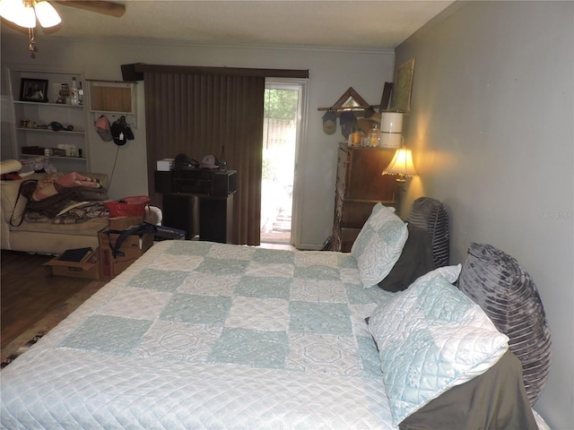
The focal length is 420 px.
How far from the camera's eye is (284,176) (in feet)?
16.4

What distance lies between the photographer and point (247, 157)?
4.80m

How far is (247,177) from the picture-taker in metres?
4.84

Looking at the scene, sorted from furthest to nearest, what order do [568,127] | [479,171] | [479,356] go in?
[479,171] → [568,127] → [479,356]

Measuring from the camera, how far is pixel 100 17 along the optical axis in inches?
143

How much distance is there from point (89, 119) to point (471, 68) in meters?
4.18

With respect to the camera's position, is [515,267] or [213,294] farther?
[213,294]

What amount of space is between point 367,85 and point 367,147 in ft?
4.52

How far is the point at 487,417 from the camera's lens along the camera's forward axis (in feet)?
3.92

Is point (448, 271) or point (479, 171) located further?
point (479, 171)

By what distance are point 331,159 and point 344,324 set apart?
3.19 metres

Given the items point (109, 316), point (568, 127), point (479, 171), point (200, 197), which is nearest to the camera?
point (568, 127)

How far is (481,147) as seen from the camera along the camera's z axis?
7.19 ft

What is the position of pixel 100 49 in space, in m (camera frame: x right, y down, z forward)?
(-2.08, -1.85, 4.69)

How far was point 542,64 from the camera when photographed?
5.48 feet

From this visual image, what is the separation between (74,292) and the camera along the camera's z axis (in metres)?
3.36

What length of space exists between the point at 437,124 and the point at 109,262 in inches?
114

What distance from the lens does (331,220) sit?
4.99 metres

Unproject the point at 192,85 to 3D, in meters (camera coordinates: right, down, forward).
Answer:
(-1.05, -1.44, 4.67)

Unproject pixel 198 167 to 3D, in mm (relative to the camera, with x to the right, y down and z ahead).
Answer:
(-952, -517, 4520)

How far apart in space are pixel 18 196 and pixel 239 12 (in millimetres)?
2743

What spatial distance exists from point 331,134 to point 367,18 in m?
1.69

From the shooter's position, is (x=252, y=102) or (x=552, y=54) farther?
(x=252, y=102)
